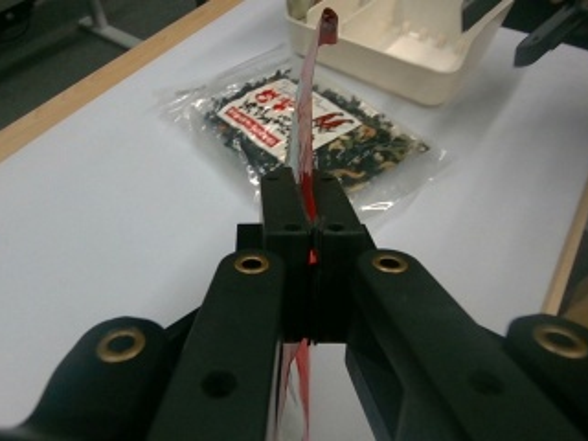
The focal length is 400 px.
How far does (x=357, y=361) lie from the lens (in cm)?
8.7

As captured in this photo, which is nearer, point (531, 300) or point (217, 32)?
point (531, 300)

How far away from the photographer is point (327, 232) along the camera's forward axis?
0.283ft

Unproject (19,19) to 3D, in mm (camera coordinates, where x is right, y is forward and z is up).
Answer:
(-1285, 1762, 942)

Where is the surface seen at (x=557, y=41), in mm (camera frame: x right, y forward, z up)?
(182, 285, 124)

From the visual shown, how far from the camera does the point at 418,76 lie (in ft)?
1.422

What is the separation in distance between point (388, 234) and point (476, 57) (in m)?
0.248

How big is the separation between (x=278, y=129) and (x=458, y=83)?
21.0 cm

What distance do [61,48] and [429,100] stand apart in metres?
1.825

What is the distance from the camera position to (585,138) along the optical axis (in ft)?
1.453

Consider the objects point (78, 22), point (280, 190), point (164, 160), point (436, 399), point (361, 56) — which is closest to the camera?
point (436, 399)

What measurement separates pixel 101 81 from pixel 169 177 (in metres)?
0.205

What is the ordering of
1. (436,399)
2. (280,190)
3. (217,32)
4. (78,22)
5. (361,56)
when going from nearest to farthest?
(436,399)
(280,190)
(361,56)
(217,32)
(78,22)

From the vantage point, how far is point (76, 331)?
0.295m

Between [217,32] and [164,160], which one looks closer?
[164,160]

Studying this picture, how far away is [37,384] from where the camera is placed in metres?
0.271

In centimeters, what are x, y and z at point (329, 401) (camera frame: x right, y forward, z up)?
(2.4, 27.6, -12.5)

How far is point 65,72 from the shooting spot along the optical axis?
159.0 cm

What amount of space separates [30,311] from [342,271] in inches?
12.41

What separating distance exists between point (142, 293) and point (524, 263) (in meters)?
0.320

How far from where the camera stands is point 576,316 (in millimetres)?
328

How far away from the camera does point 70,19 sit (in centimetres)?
184.6

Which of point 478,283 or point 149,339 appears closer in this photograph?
point 149,339
